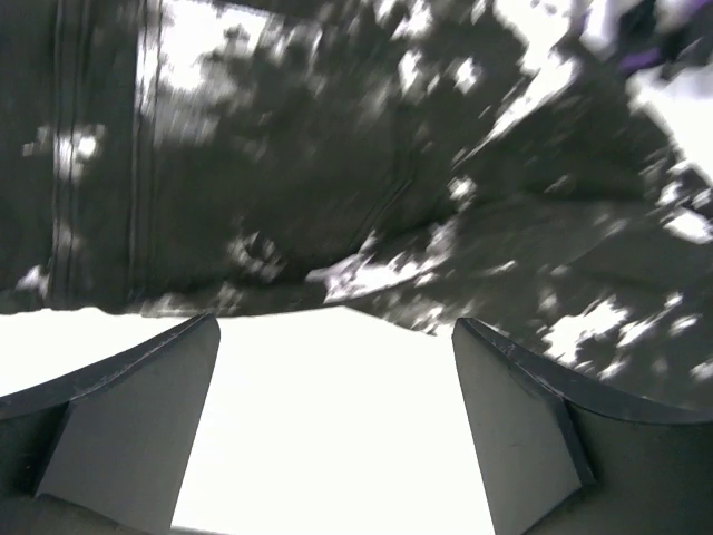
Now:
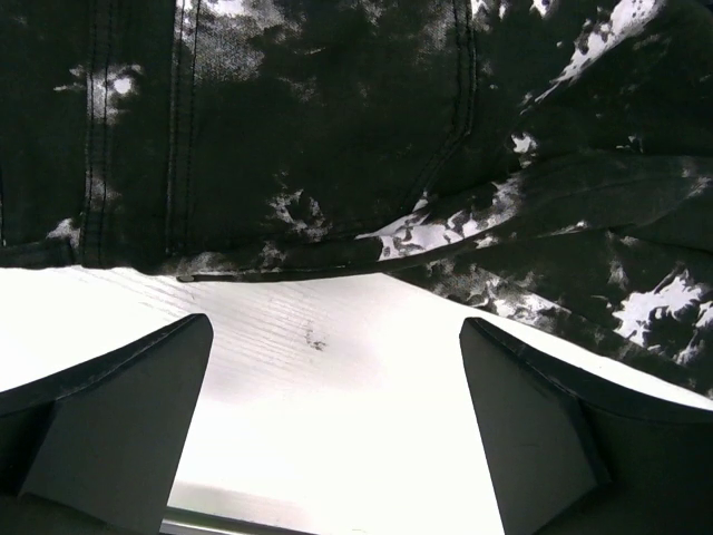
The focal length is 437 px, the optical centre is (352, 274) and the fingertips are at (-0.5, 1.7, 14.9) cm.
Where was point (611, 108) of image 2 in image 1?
[538, 154]
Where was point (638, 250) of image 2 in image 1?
[568, 279]
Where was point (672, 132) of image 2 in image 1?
[592, 176]
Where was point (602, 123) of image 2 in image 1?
[530, 171]
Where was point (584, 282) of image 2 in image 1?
[520, 309]
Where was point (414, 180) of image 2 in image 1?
[362, 222]
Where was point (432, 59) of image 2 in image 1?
[373, 122]
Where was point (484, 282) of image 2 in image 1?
[428, 310]
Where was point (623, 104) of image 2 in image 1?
[550, 153]
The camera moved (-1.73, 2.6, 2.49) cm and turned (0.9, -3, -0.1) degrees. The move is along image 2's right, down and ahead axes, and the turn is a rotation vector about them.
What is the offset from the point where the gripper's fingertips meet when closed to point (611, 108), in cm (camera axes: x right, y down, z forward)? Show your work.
Same point in image 1: (538, 154)
Lens distortion: small
Corrected for the turn = (538, 154) rotated by (-0.9, 3, 0.1) degrees = (565, 159)
Parallax in y = 159 - 108 = 51 px
Pixels from centre = 159 - 274 = -115 px
Depth = (focal length * move down - pixels from centre * move ahead) / parallax = (437 * 2.6 - (-115) * 2.49) / 51 = (1136.2 - (-286.35)) / 51 = 1422.55 / 51 = 27.9 cm
Right of the camera: about 16.7 cm
Down from the camera: about -10.8 cm
From the fingertips = (right, down, depth) - fingertips = (16.7, -10.8, 27.9) - (-0.5, 1.7, 14.9) = (17.2, -12.5, 13.0) cm
If I closed now, would that point be between the fingertips? no
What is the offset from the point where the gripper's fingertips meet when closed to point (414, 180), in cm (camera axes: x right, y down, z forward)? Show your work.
Same point in image 1: (362, 222)
Lens distortion: small
Corrected for the turn = (362, 222) rotated by (-0.9, 3, 0.1) degrees = (385, 229)
Parallax in y = 229 - 180 = 49 px
Pixels from centre = 229 - 274 = -45 px
Depth = (focal length * move down - pixels from centre * move ahead) / parallax = (437 * 2.6 - (-45) * 2.49) / 49 = (1136.2 - (-112.05)) / 49 = 1248.25 / 49 = 25.5 cm
Right of the camera = (x - centre x) * depth / focal length = (414 - 352) * 25.5 / 437 = 3.6 cm
Down from the camera = (y - centre y) * depth / focal length = (180 - 274) * 25.5 / 437 = -5.5 cm
From the fingertips = (right, down, depth) - fingertips = (3.6, -5.5, 25.5) - (-0.5, 1.7, 14.9) = (4.1, -7.2, 10.6) cm
If I closed now, would that point be between the fingertips? no
